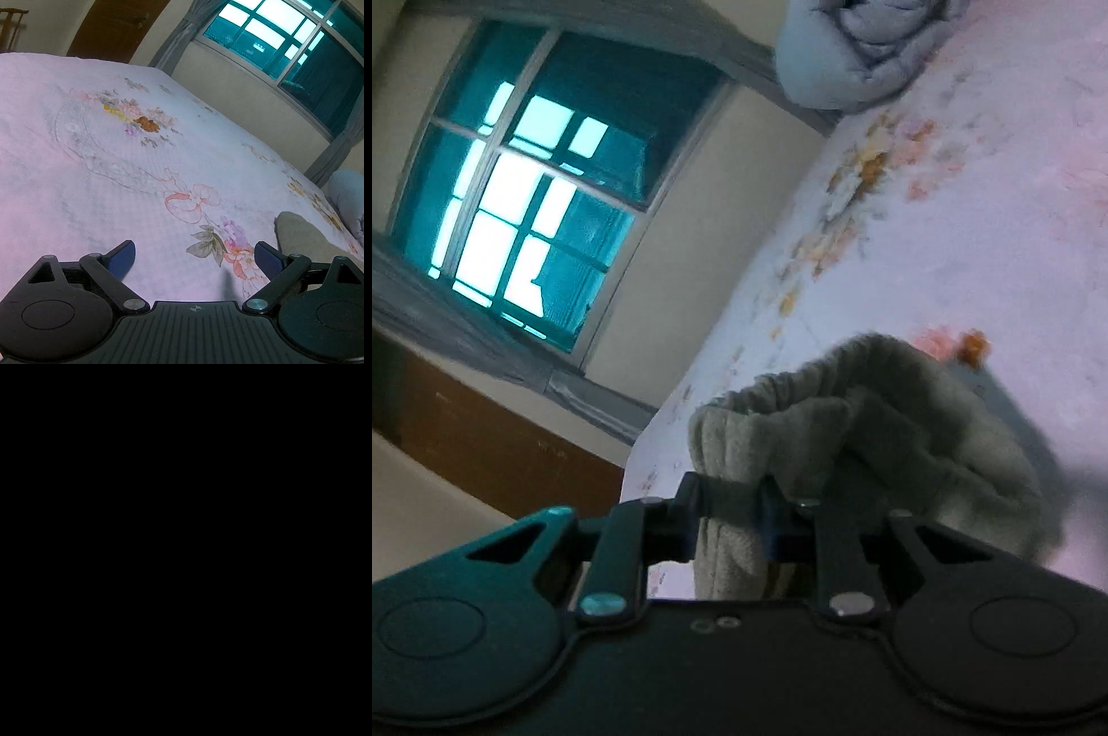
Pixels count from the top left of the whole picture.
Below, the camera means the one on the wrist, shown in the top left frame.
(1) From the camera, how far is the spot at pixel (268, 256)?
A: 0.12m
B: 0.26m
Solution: A
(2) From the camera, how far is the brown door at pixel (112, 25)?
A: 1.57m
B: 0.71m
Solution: A
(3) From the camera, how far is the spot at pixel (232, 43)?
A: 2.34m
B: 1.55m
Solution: B
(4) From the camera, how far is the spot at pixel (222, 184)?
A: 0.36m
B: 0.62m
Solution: A
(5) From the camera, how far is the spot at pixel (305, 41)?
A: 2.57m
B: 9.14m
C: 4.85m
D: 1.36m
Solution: D
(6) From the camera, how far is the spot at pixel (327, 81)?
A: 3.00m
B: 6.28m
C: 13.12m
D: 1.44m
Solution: D
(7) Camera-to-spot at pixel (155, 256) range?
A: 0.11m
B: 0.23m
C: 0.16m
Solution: C
